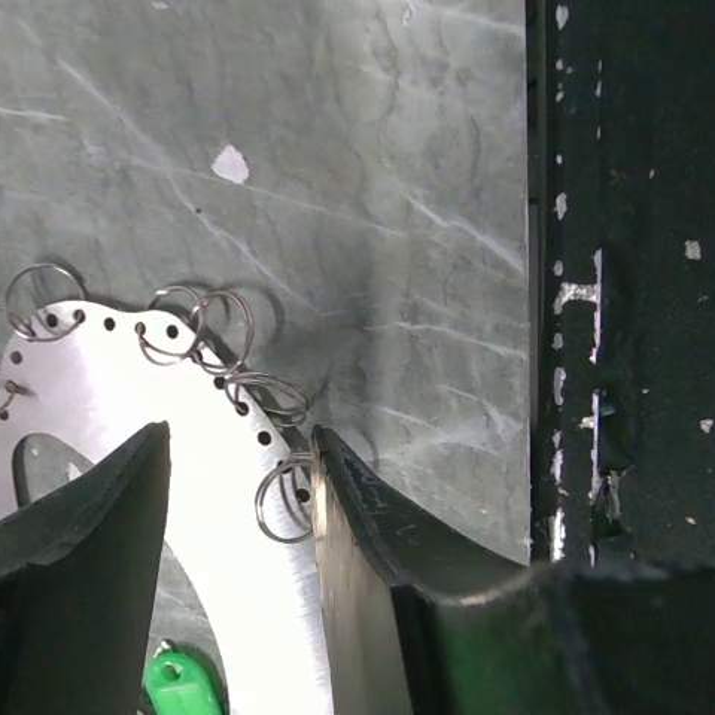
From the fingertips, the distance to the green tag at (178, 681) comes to 10.2 centimeters.
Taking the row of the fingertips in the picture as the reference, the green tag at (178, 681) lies below it.
